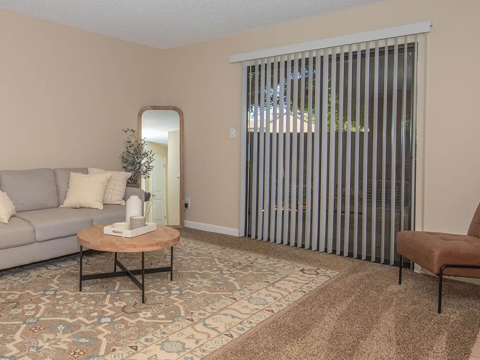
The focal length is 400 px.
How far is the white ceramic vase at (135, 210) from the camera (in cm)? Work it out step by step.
Opposite edges: (130, 196), (129, 222)
Actual span: about 22.4 cm
Span in the image = sqrt((130 - 129)^2 + (222 - 196)^2) = 26 px
Depth = focal length * actual span / span in the image = 400 * 22.4 / 26 = 344.6 cm
